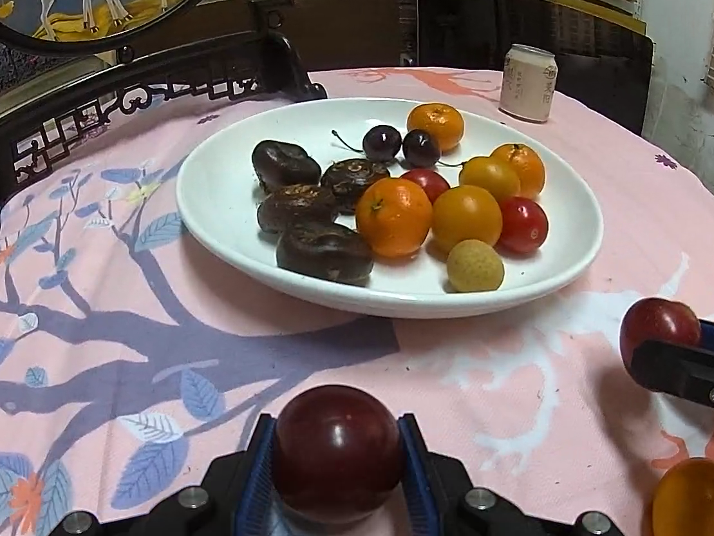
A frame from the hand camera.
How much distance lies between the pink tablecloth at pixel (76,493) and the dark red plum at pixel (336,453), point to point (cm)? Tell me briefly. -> Just about 10.8 cm.
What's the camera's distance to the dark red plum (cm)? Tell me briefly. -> Somewhere near 9.3 cm.
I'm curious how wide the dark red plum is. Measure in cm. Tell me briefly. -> 3.5 cm, roughly.
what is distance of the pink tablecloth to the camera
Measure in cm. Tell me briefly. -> Maybe 11.8 cm.
